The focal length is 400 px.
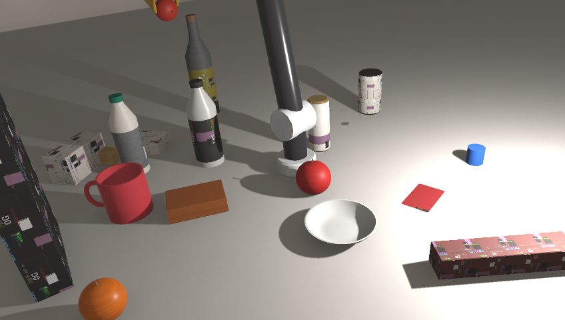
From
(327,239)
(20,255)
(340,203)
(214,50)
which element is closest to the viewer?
(20,255)

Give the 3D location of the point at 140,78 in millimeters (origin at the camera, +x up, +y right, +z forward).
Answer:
(346, -601, 1703)

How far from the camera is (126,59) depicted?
2014 millimetres

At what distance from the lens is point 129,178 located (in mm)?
853

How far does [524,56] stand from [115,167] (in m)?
1.52

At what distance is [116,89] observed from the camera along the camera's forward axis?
5.242ft

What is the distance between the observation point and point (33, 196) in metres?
0.59

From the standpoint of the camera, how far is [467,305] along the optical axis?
1.867 ft

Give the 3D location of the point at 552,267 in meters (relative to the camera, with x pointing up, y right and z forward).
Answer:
(-0.163, 0.409, 0.608)

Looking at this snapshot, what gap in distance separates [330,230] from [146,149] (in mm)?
572

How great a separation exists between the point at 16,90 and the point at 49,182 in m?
0.97

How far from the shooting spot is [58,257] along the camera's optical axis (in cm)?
62.9

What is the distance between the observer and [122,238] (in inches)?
30.09

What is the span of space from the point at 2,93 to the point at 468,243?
1.83 m

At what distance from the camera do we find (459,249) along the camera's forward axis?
61.2 cm

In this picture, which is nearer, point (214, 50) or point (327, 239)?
point (327, 239)

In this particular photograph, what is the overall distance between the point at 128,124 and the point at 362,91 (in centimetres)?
63.9

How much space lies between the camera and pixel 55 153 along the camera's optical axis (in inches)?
37.20

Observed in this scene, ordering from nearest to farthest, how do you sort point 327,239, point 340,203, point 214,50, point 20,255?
point 20,255, point 327,239, point 340,203, point 214,50

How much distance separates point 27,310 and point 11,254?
10.3cm

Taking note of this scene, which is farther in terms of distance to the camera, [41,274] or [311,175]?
[311,175]

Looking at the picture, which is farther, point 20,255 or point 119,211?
point 119,211

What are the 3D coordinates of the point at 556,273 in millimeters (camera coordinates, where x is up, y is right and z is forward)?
(-171, 415, 608)
